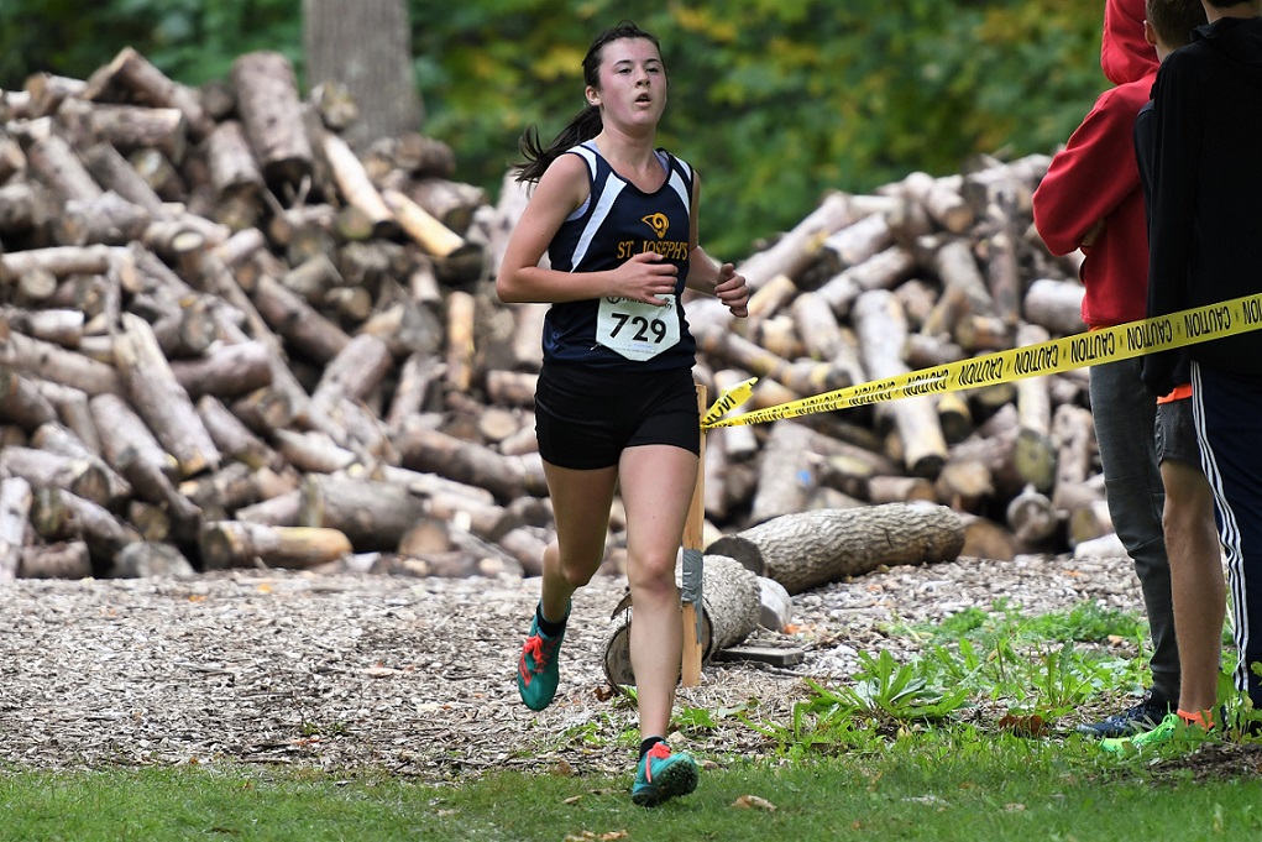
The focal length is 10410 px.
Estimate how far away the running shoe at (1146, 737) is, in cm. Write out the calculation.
Edges: (1103, 750), (1180, 720)
Physical span parallel to the image plane ≈ 18.4 cm
Apparent span = √((1180 − 1103)² + (750 − 720)²) = 83 px
Distance from the camera = focal length × physical span ÷ apparent span = 10410 × 18.4 ÷ 83 = 2307.8 cm
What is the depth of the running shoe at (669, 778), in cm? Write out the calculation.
Edges: (635, 774), (698, 774)
Physical span parallel to the image plane ≈ 12.7 cm
Apparent span = 698 − 635 = 63 px
Distance from the camera = focal length × physical span ÷ apparent span = 10410 × 12.7 ÷ 63 = 2098.5 cm
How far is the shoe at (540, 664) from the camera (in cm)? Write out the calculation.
Edges: (539, 603), (526, 707)
Physical span parallel to the image plane ≈ 21.5 cm
Apparent span = √((539 − 526)² + (707 − 603)²) = 105 px
Distance from the camera = focal length × physical span ÷ apparent span = 10410 × 21.5 ÷ 105 = 2131.6 cm
